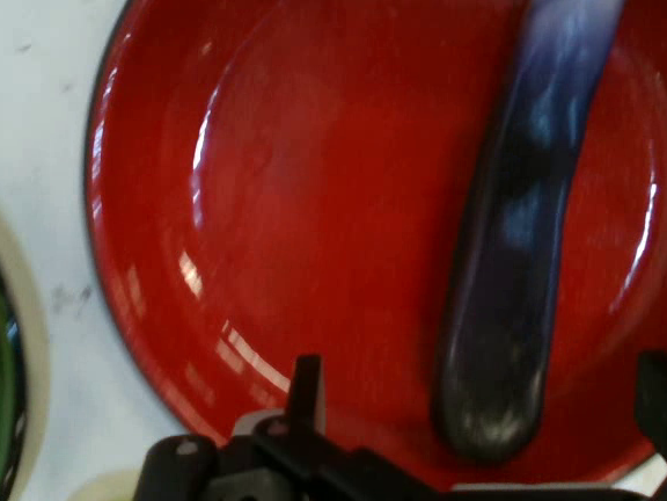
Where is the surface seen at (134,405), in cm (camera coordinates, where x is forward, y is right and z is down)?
(30.0, -8.4, 6.5)

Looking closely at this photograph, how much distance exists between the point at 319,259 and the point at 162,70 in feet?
0.30

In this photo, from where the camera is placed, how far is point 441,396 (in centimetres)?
25.4

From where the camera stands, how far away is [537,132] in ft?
0.80

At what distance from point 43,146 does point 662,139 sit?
246 millimetres

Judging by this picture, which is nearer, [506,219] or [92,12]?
[506,219]

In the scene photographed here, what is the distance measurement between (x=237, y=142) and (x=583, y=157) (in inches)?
5.29

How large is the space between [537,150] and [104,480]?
224 mm

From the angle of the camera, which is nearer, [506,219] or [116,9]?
[506,219]

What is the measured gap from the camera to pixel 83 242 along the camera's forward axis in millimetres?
297

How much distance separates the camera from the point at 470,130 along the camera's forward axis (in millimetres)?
271

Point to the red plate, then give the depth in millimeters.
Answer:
(149, 204), 273 millimeters

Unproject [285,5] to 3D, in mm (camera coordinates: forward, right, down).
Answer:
(271, -18, -94)

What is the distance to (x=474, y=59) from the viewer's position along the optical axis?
268mm

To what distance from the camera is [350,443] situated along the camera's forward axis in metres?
0.28

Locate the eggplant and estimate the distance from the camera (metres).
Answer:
(519, 239), 0.248 metres

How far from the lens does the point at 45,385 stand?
0.999 ft

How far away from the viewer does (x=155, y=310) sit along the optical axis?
271mm
